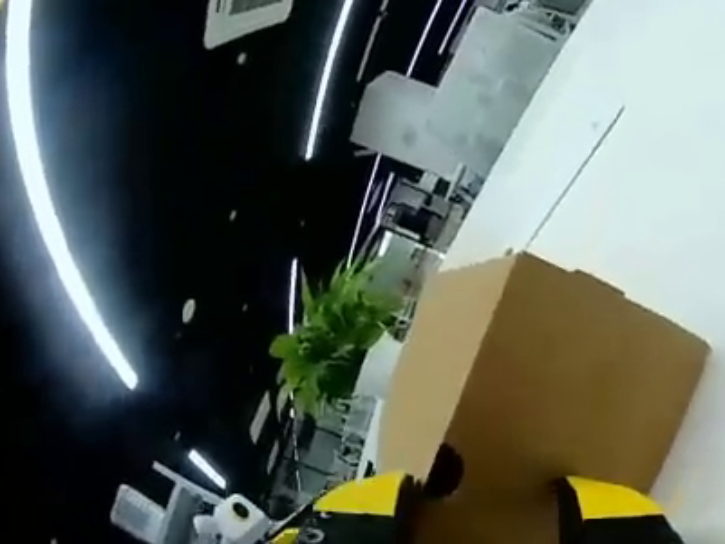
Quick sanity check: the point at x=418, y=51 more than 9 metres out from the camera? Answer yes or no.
no

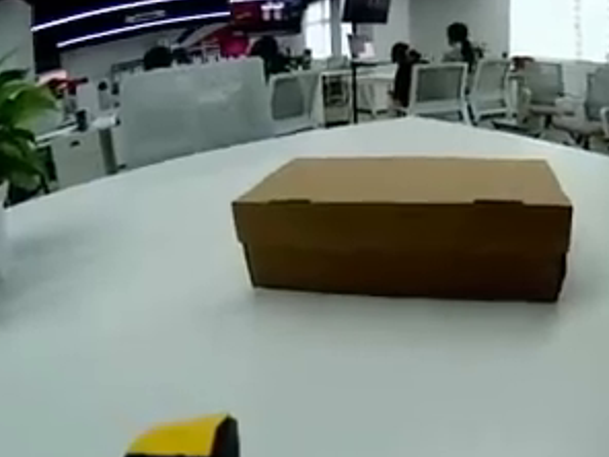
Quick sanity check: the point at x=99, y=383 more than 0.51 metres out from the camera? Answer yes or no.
no

